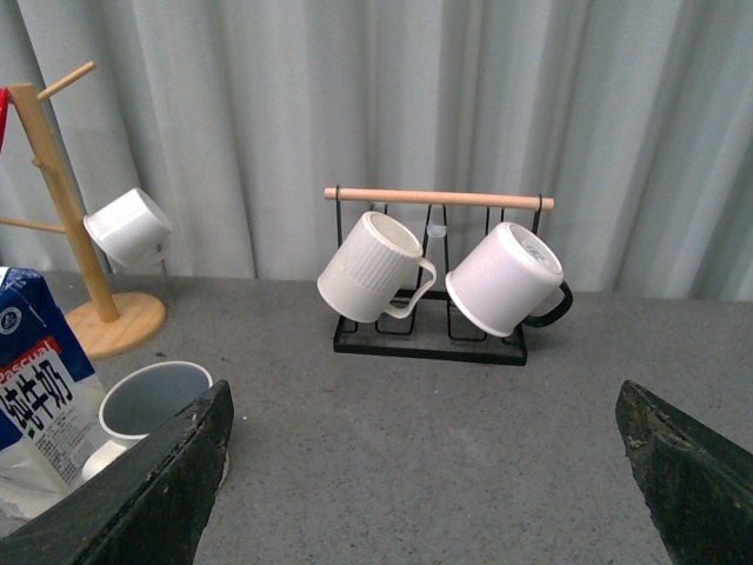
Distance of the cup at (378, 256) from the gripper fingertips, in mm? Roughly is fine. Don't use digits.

Three hundred seventy-two millimetres.

